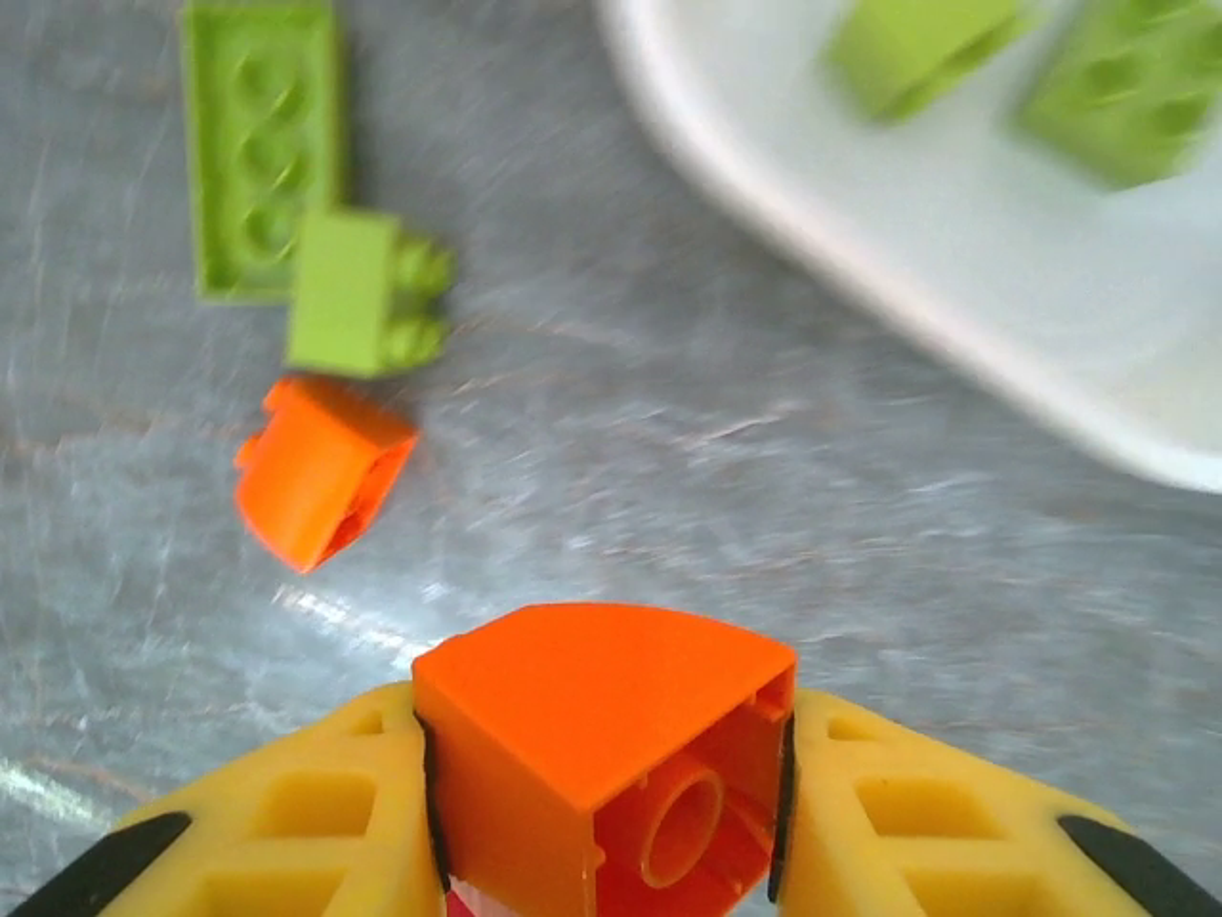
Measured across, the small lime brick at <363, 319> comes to 1.1 inches.
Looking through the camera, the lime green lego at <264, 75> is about 6.4 inches away.
